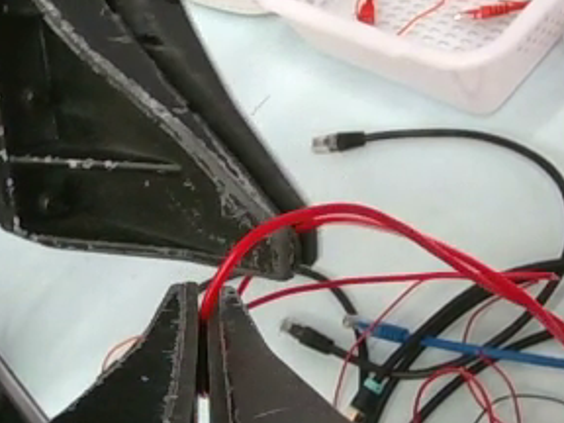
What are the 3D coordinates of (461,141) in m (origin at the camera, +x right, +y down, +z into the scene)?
(0.133, -0.052, 0.589)

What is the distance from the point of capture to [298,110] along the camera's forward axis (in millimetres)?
667

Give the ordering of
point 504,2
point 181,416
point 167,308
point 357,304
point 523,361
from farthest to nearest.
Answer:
point 504,2
point 357,304
point 523,361
point 167,308
point 181,416

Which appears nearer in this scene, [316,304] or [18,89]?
[18,89]

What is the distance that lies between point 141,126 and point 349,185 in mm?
421

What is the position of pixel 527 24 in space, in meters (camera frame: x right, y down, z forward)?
(0.153, -0.117, 0.494)

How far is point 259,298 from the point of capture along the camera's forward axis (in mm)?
569

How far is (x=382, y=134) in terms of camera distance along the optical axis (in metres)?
0.611

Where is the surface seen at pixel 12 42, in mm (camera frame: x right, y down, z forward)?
(-69, -44, 191)

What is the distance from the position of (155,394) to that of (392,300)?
45.5 cm

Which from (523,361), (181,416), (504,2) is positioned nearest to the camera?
(181,416)

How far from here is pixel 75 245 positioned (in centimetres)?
20.2

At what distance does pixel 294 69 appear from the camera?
2.289ft

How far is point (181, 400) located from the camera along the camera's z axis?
88 mm

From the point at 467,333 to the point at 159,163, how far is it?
0.356 m

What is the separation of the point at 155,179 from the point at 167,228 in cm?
1.3

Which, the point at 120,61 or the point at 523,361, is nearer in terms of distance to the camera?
the point at 120,61

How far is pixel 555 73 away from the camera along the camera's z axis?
0.594 metres

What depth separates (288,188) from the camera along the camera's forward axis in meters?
0.185

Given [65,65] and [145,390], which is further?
[65,65]

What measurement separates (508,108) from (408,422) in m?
0.251

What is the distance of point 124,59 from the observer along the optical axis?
182 mm

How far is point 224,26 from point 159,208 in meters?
0.600
